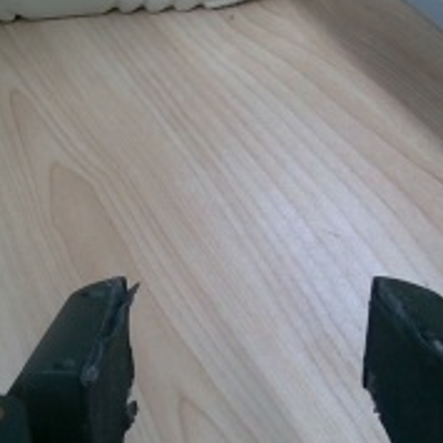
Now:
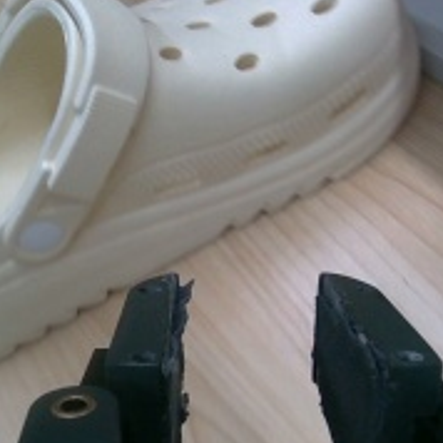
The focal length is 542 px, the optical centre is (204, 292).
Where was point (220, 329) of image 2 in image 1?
[221, 311]
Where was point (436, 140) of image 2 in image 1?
out of view
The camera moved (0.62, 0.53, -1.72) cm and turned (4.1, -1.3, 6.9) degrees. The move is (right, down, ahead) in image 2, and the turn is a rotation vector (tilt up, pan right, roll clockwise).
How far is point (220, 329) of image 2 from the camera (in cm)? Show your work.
Same point in image 1: (221, 311)
Lens distortion: small
With the camera's turn undone = (221, 311) rotated by (-4.1, 1.3, -6.9) degrees = (238, 347)
Disparity in x = 238 - 220 = 18 px
Pixels from centre = 238 - 204 = 34 px
Depth = (focal length × move right - pixels from centre × move ahead) / disparity = (542 × 0.62 - 34 × (-1.72)) / 18 = (336.04 - (-58.48)) / 18 = 394.52 / 18 = 21.9 cm
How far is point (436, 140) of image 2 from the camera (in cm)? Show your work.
Same point in image 1: out of view, so can't triangulate
Estimated depth ≈ 22.7 cm
